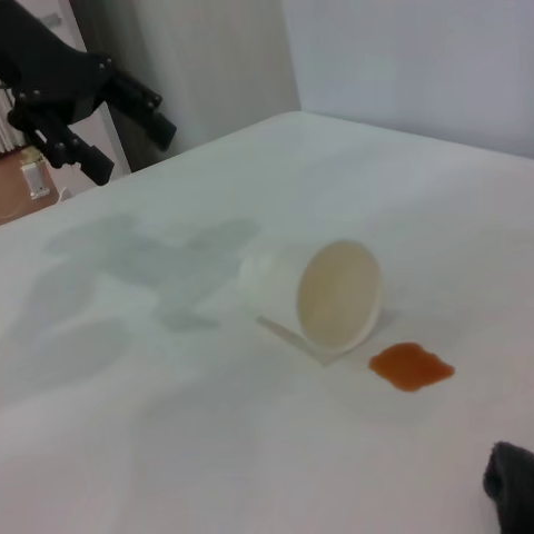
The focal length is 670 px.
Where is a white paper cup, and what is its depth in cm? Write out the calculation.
Position in the image: (318, 292)
Edge pixels: (247, 302), (380, 295)
Apparent size = sqrt((380 - 247)^2 + (302 - 295)^2) = 133 px
Physical size: about 9.3 cm
Depth = focal length * physical size / apparent size = 670 * 9.3 / 133 = 46.8 cm
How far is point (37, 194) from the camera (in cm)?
358.0
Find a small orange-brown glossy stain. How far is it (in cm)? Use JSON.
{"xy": [404, 364], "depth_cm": 42.5}
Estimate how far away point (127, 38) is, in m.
1.899
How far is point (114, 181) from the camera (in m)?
0.882
